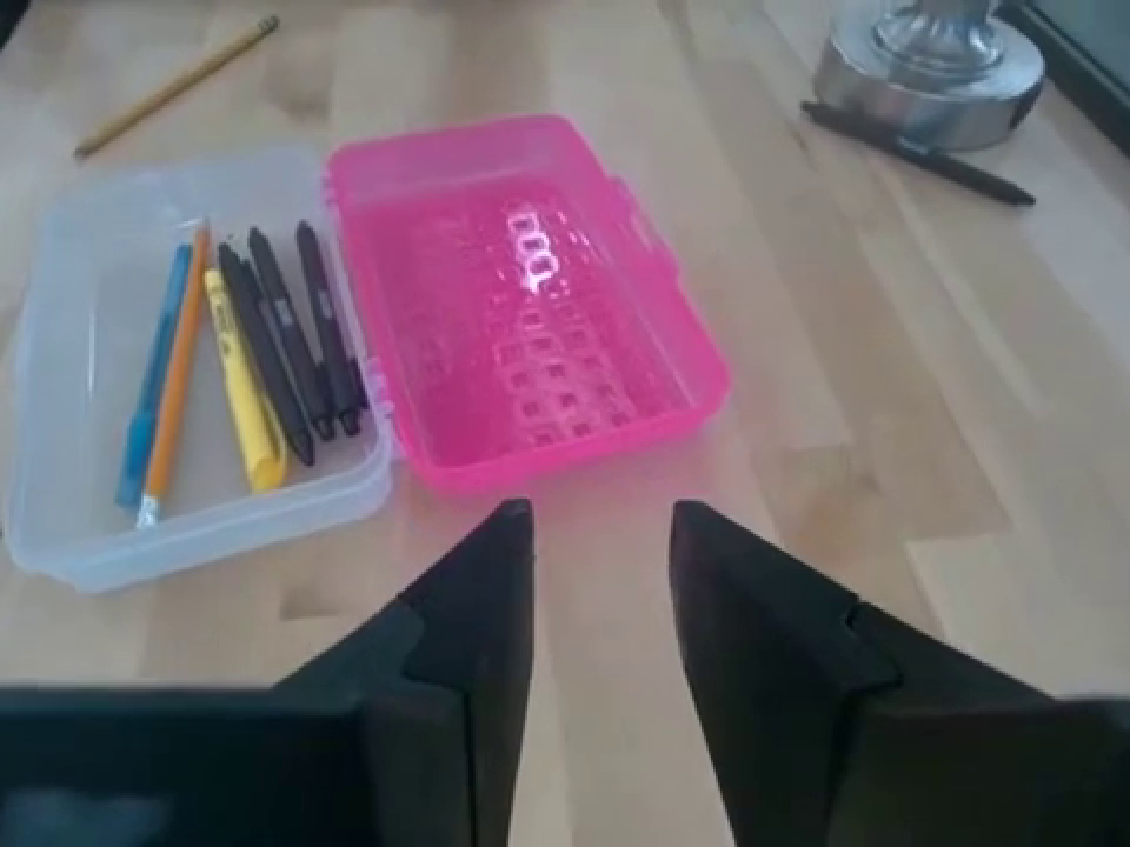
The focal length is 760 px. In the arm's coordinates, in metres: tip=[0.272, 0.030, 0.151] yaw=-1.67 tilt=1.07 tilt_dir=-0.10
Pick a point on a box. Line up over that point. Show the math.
Box: pixel (528, 318)
Where the gripper would land: (565, 828)
Error right in the picture ~ -0.010 m
Error up in the picture ~ 0.213 m
Picture right, in the arm's axes = (cos(yaw), sin(yaw)) = (cos(-1.67), sin(-1.67)) = (-0.099, -0.995)
Picture up, in the arm's axes = (-sin(yaw), cos(yaw)) = (0.995, -0.099)
Move = error right * picture right + error up * picture up = -0.010 * (-0.099, -0.995) + 0.213 * (0.995, -0.099) = (0.213, -0.011) m
Target = tip + move = (0.272, 0.030) + (0.213, -0.011) = (0.485, 0.019) m
Length of the move = sqrt(0.213**2 + (-0.011)**2) = 0.213 m
Lined up to begin with (within 0.02 m)? 0.213 >= 0.02, so no
